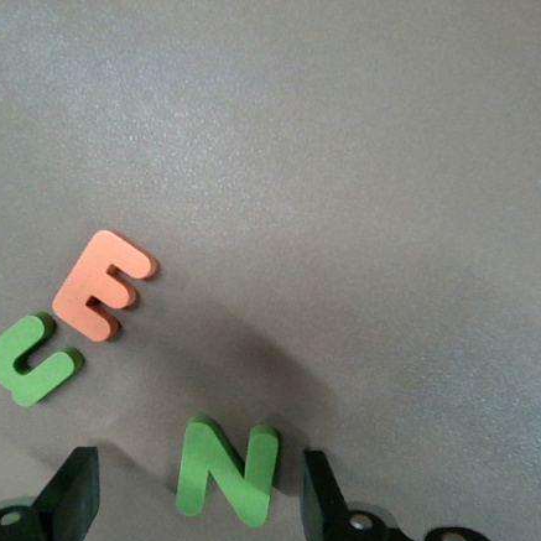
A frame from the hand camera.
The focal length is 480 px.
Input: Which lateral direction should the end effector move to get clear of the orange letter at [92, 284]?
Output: Right.
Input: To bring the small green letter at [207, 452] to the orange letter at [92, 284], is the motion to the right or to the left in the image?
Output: Left.
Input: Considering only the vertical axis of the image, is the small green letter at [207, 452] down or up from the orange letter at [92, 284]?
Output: Down.
